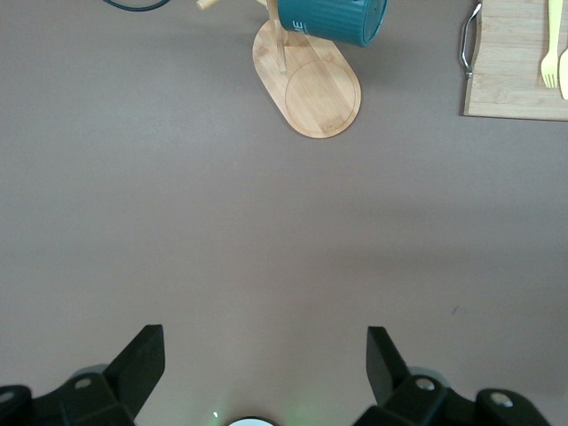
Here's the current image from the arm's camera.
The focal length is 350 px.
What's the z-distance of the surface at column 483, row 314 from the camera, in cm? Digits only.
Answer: 65.6
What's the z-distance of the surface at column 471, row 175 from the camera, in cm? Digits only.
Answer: 61.2
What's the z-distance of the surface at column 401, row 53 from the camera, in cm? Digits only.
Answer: 58.0
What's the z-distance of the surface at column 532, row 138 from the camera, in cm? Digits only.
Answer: 60.1
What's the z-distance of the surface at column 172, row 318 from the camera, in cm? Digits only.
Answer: 66.4
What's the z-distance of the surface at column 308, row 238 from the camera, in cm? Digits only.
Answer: 63.4
